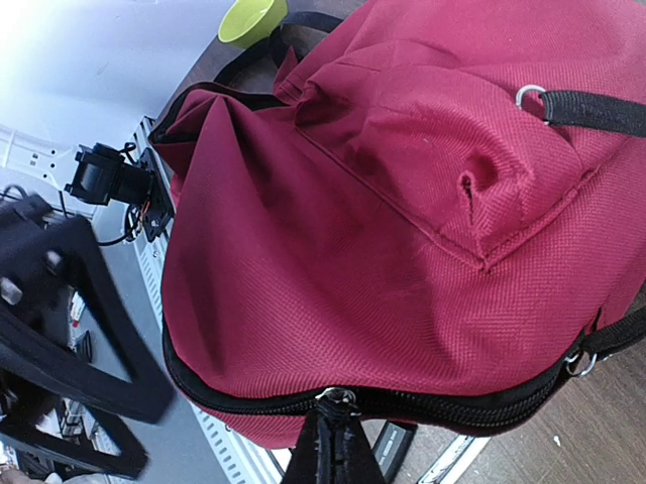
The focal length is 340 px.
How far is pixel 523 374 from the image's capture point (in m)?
0.09

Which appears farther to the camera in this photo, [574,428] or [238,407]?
[574,428]

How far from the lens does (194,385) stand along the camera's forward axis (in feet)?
0.36

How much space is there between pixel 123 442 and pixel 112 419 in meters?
0.01

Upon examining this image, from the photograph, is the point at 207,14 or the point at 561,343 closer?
the point at 561,343

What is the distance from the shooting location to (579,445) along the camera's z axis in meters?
0.16

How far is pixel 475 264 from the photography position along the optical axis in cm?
11.0

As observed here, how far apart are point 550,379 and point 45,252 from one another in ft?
0.57

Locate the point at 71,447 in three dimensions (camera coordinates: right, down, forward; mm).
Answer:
(-118, 96, 106)

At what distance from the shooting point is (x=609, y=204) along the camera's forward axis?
0.09 meters

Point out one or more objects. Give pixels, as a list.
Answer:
- student bag (384, 202)

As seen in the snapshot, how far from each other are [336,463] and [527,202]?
0.09 m

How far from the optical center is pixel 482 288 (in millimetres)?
104

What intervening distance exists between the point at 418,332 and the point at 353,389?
2.8 centimetres

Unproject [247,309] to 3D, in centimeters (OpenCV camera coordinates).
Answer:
(-2.7, 2.3, 11.3)

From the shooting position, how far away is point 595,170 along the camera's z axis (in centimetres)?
9.0

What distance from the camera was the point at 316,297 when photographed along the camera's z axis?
0.11 meters

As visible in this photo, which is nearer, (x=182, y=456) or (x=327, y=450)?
(x=327, y=450)
